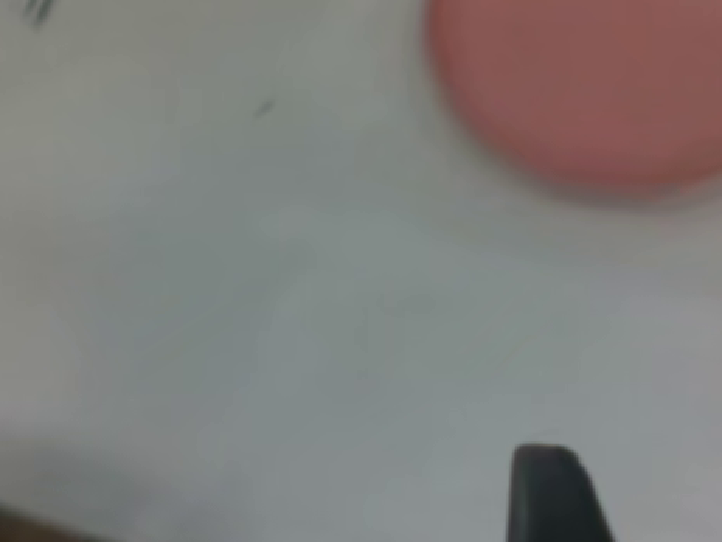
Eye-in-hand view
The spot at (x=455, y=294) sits 46 centimetres from the camera.
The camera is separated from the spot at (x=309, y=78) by 52 centimetres.
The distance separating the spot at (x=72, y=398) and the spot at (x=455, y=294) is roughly 20 centimetres.
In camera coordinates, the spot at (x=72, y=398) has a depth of 47 centimetres.
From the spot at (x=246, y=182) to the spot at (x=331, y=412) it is 14 centimetres.
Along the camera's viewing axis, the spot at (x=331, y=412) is 44 centimetres out.
